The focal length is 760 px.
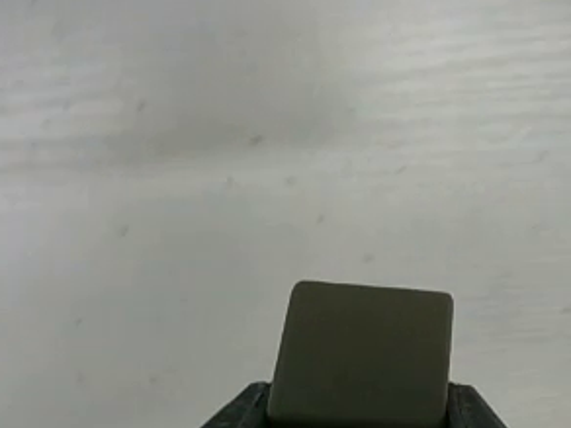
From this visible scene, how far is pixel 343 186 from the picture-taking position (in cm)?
24.7

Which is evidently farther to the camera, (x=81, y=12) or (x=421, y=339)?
(x=81, y=12)

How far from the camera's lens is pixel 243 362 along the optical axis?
271 mm

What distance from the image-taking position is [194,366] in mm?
271

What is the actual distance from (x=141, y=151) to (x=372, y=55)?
0.07 m

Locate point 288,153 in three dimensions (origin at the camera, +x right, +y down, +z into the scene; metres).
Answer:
(0.002, -0.018, 0.242)

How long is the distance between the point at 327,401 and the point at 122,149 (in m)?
0.13

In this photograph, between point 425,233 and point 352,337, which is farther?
point 425,233

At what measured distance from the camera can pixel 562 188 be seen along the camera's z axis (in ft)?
0.82

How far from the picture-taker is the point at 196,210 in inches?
9.79

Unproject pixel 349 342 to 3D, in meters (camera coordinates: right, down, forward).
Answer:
(0.012, 0.024, 0.139)

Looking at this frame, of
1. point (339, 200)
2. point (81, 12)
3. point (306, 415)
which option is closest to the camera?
point (306, 415)

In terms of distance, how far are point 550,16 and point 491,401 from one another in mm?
142

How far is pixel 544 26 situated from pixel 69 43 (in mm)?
137

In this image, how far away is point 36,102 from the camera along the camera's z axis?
0.23 m

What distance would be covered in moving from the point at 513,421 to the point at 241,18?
0.588ft

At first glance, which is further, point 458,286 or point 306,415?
point 458,286

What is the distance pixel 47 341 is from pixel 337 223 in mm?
105

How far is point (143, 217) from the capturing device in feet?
0.82

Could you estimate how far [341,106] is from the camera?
9.33 inches

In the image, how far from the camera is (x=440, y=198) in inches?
9.81

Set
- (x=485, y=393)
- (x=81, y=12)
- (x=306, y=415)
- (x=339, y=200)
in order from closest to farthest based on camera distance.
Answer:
1. (x=306, y=415)
2. (x=81, y=12)
3. (x=339, y=200)
4. (x=485, y=393)

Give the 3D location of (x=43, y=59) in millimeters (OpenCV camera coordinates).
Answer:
(-66, -42, 231)
